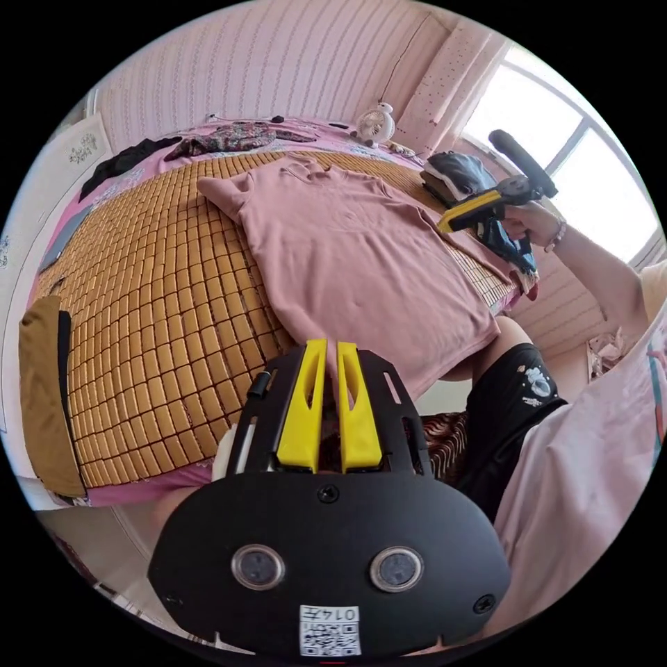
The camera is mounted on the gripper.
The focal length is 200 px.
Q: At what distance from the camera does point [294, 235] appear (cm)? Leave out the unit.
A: 29.3
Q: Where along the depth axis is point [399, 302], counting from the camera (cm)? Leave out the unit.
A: 29.7
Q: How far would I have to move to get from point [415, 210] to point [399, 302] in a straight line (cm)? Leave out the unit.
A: 30.2
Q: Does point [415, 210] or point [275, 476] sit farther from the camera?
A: point [415, 210]
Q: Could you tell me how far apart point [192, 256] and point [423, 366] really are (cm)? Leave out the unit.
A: 39.3
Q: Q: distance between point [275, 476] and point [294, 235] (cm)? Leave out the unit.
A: 32.8
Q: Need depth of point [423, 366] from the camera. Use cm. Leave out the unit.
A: 27.4
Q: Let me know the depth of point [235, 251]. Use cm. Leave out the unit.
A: 25.9
